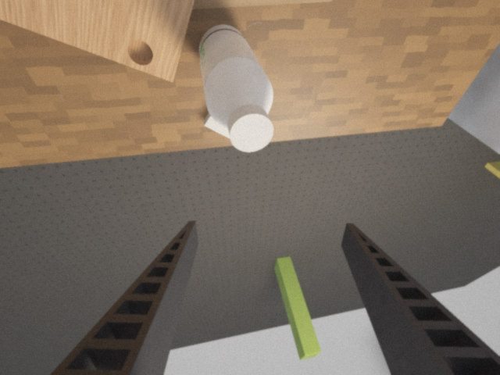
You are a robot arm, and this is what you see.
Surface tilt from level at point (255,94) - 65 degrees
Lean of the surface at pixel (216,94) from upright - 25 degrees
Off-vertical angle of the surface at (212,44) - 0 degrees
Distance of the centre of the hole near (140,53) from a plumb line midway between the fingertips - 92 millimetres
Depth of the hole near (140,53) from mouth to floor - 12 millimetres
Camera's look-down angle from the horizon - 42 degrees
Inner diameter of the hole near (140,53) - 21 millimetres
